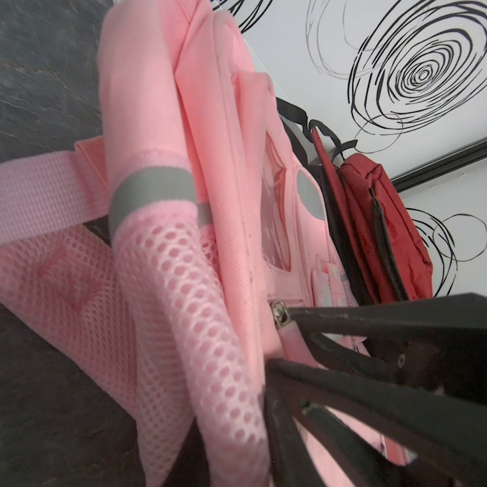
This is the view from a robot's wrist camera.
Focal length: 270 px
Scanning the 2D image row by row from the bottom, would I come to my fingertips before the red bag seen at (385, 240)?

yes

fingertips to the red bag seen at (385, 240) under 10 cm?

no

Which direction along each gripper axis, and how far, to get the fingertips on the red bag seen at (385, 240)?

19.0 cm right; 6.8 cm down; 26.0 cm forward

